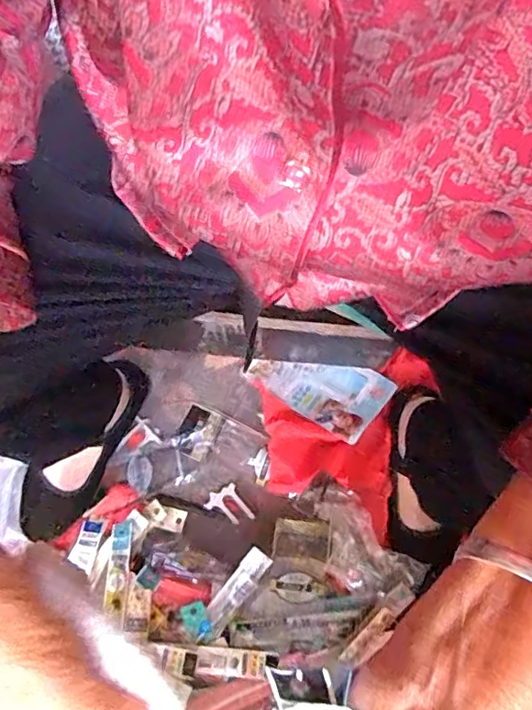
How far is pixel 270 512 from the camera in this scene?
0.665 meters

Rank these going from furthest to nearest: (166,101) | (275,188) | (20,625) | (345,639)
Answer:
(345,639)
(275,188)
(166,101)
(20,625)

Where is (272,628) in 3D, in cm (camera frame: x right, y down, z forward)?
(0.7, 29.5, 59.0)

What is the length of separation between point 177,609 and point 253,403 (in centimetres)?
25.3

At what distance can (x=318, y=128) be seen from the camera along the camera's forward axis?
0.188m

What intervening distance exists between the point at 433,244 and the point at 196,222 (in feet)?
0.333

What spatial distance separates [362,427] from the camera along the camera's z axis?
0.630 metres

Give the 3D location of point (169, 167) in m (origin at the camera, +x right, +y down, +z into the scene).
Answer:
(-0.038, -0.073, 0.214)

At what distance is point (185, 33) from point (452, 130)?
0.095 m

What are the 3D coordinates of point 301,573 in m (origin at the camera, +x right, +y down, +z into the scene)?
(0.040, 0.245, 0.613)

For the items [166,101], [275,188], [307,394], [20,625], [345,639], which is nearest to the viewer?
[20,625]

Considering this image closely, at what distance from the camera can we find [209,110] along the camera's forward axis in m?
0.196

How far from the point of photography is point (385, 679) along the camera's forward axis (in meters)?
0.213

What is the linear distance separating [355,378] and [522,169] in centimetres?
50.6

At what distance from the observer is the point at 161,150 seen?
0.683 ft

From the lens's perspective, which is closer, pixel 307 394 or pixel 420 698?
pixel 420 698

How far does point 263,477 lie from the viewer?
675 mm

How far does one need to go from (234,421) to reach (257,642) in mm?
249

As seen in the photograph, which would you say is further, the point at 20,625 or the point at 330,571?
the point at 330,571

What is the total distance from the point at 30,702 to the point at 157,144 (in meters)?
0.188

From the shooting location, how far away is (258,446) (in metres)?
0.682

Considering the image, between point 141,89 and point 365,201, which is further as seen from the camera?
point 365,201

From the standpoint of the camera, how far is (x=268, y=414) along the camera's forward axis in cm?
65.0
